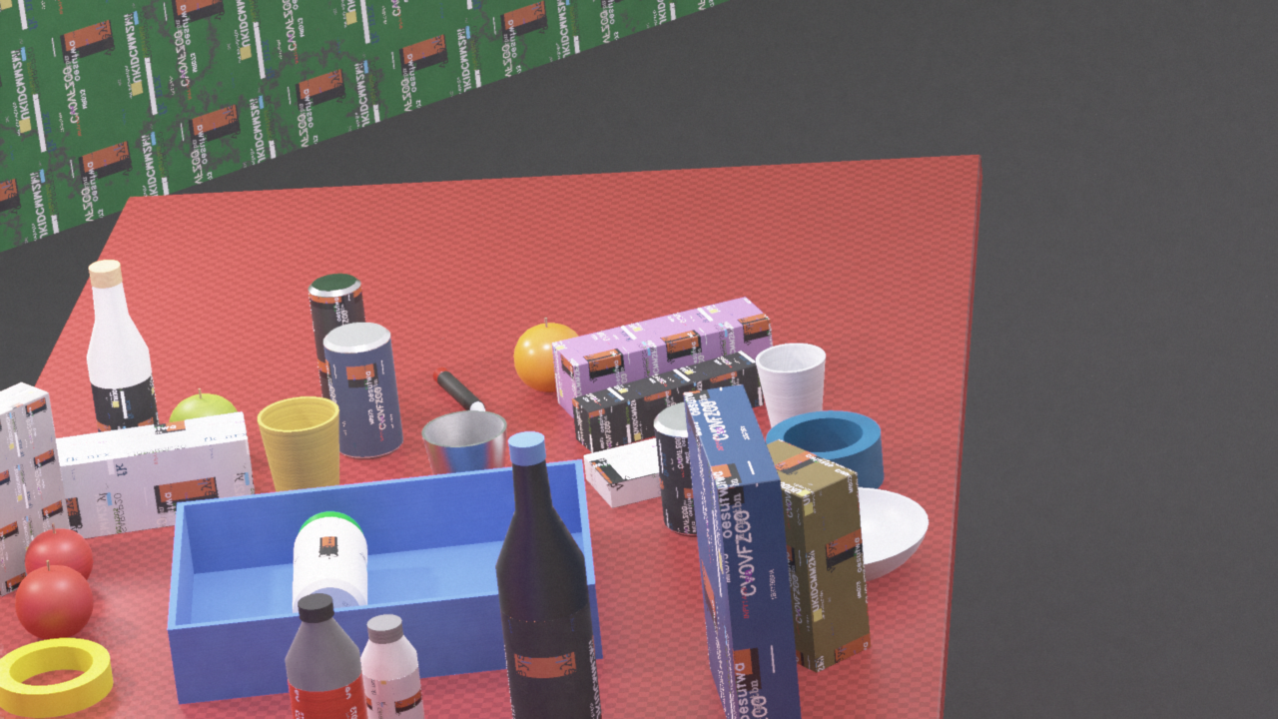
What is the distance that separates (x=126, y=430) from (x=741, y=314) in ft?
2.057

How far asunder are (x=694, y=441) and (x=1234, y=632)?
1772 millimetres

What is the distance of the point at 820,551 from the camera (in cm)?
409.6

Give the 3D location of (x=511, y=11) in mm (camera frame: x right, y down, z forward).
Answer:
(-204, -558, 7558)

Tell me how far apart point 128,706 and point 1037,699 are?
162.4cm

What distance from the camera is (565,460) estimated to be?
15.027 ft

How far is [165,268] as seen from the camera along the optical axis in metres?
5.122

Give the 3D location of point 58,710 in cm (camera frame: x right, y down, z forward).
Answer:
(-51.6, 31.2, 418.9)

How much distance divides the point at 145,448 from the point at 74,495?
81 millimetres

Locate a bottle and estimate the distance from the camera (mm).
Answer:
(118, 358), 4543 mm

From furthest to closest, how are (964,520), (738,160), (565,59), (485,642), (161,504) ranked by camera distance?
(565,59), (738,160), (964,520), (161,504), (485,642)

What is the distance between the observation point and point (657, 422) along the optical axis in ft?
14.374

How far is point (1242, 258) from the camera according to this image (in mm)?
6654

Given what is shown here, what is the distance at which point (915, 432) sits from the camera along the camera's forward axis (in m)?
4.565

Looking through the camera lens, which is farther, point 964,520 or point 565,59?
point 565,59

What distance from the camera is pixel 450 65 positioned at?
751.5cm

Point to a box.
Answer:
[742,557]

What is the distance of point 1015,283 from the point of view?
6647 millimetres

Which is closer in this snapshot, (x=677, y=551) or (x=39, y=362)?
(x=677, y=551)
